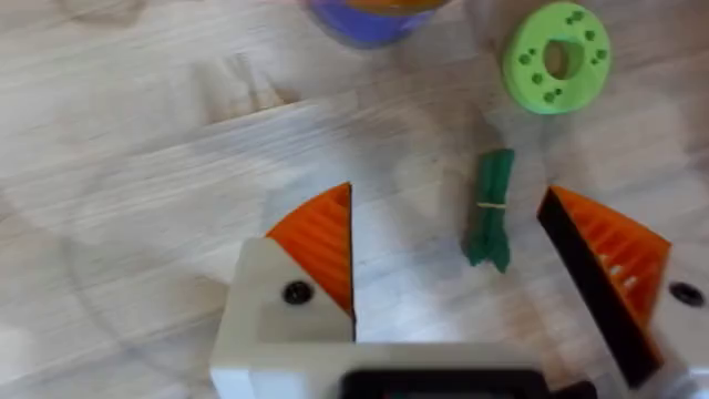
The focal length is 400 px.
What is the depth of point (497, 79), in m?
0.359
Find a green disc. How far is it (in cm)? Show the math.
Location: (562, 27)
Opposite edges: (515, 36), (603, 84)
Size in the image = √((603 − 515)² + (84 − 36)²) = 100 px
True size ≈ 8.9 cm
Depth = focal length × true size ÷ size in the image = 400 × 8.9 ÷ 100 = 35.6 cm
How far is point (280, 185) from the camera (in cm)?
32.4
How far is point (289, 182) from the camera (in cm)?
32.6
